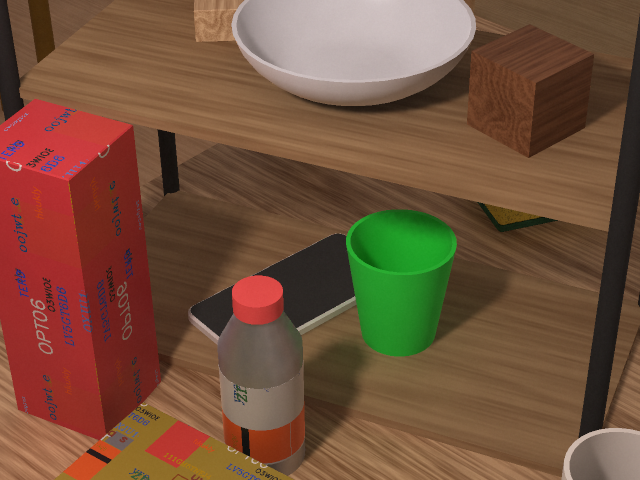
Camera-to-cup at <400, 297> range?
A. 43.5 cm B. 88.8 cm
B. 88.8 cm

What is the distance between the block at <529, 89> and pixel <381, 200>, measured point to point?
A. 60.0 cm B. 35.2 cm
B. 35.2 cm

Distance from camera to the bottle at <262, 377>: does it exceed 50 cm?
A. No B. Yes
B. Yes

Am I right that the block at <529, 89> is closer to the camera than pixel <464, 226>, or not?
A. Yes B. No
A. Yes

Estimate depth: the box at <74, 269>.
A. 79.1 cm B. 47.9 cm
A. 79.1 cm

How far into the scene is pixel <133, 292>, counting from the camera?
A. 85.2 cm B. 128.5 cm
A. 85.2 cm

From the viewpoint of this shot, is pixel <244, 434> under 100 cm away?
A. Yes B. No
A. Yes

